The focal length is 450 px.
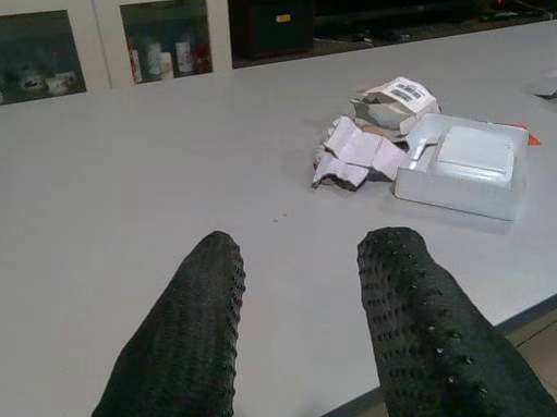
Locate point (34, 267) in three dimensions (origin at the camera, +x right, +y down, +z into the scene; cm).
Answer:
(-18.0, 4.3, 31.8)

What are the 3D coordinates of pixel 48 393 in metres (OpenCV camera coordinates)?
(-0.119, 0.096, 0.221)

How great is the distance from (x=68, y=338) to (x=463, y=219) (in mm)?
304

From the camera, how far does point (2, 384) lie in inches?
8.91

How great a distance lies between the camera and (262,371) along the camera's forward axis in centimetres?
23.4

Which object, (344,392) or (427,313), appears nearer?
(427,313)

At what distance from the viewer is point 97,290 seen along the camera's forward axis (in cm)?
29.4

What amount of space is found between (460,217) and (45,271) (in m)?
0.33

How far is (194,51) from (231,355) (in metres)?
1.33

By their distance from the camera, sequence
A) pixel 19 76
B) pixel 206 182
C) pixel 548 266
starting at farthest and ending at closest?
pixel 19 76 > pixel 206 182 > pixel 548 266

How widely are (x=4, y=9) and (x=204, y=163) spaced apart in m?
0.80

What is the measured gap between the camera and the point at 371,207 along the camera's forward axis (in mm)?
385

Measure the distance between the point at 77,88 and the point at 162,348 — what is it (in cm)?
125.8

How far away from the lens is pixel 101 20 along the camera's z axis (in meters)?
1.05

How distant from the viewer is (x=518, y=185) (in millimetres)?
361

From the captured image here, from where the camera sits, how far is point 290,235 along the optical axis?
0.35m

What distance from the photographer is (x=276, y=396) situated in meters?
0.22

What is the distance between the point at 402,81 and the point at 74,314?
1.440ft

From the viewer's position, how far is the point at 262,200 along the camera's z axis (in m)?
0.40

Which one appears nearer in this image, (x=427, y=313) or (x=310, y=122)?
(x=427, y=313)

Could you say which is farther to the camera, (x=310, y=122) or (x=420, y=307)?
(x=310, y=122)

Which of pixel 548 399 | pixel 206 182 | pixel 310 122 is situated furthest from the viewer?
pixel 310 122

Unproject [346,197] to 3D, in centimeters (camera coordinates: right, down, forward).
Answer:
(5.9, -1.0, 39.9)
